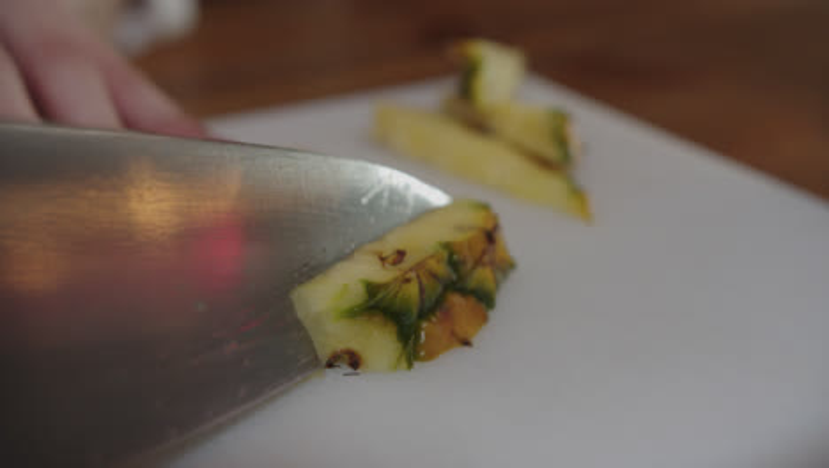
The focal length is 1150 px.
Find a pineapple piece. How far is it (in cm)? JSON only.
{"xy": [408, 291], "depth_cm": 28.9}
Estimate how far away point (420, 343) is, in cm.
29.8
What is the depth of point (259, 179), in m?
0.302
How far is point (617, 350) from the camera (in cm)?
31.3
